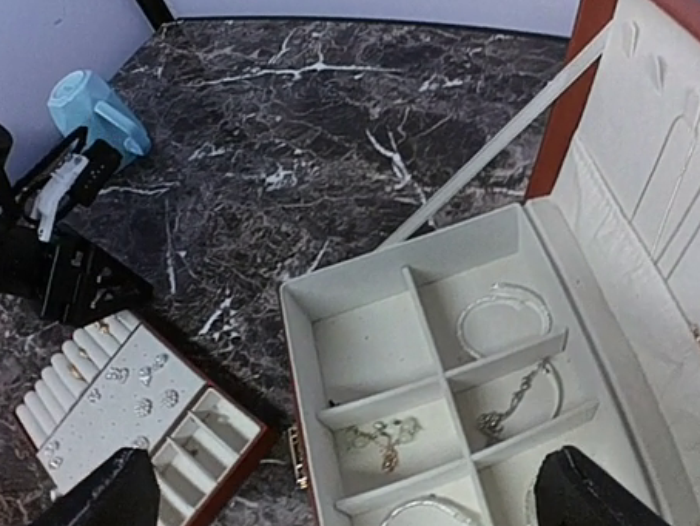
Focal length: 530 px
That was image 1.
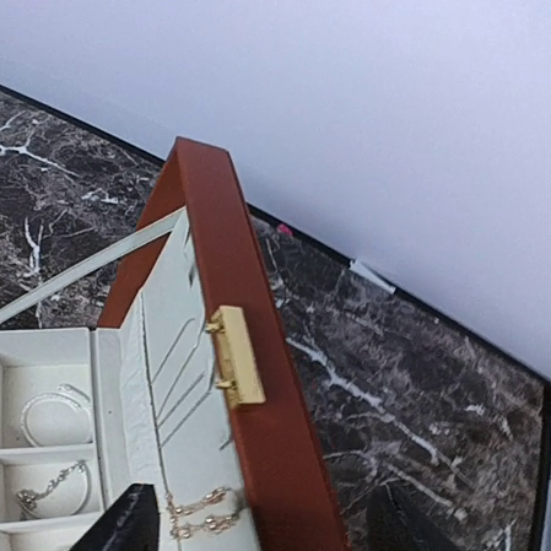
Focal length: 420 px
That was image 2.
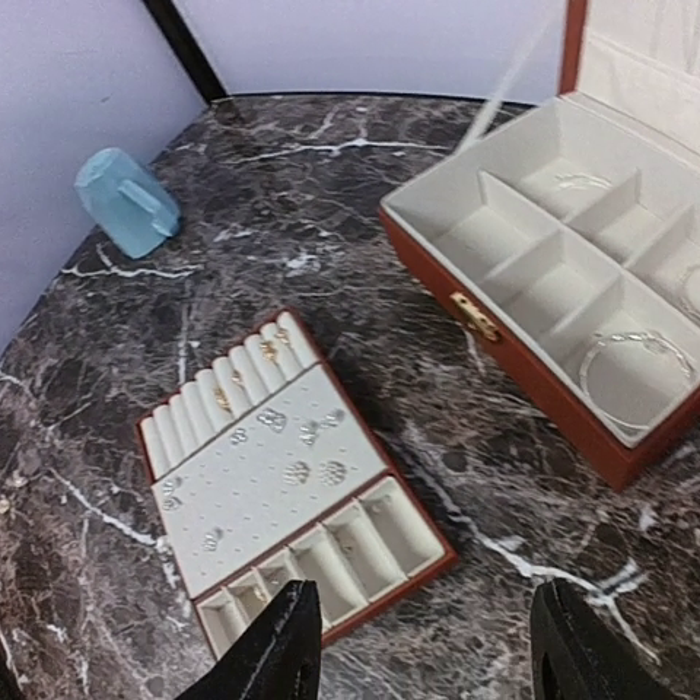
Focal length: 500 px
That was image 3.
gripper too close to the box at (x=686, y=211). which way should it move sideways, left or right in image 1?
Left.

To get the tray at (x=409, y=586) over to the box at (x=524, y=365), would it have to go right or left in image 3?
Right.

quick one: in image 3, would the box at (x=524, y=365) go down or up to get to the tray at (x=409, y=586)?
Down.

